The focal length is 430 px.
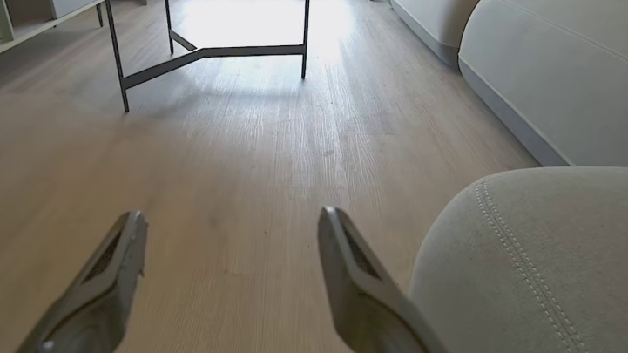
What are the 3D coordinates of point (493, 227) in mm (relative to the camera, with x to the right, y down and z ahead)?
(158, 45, 430)

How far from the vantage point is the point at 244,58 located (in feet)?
5.89

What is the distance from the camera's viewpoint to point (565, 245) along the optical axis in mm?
384

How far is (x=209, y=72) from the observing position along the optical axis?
1.67 meters

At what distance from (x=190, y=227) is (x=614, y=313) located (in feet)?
2.37

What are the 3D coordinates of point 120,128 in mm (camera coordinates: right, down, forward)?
(-592, -145, 1245)

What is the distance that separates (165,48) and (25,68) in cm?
63.2

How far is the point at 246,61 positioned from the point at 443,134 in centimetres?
88.3

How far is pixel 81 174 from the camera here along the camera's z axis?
1.03 metres

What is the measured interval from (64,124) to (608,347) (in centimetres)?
139.7

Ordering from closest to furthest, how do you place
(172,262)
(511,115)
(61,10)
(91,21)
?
(172,262) < (511,115) < (61,10) < (91,21)

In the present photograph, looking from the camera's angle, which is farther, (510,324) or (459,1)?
(459,1)

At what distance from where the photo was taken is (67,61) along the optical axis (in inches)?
69.99

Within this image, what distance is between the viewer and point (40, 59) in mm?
1795

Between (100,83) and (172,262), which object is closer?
(172,262)

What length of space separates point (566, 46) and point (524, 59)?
0.516 feet

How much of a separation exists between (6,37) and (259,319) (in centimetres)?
153.3

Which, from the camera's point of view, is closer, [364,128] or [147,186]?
[147,186]

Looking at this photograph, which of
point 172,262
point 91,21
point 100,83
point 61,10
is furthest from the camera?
point 91,21

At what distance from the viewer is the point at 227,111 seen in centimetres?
137.3

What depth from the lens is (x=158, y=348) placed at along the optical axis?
649mm

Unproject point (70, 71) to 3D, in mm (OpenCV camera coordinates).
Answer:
(-1027, -442, 1658)

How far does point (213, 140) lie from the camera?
1.21m
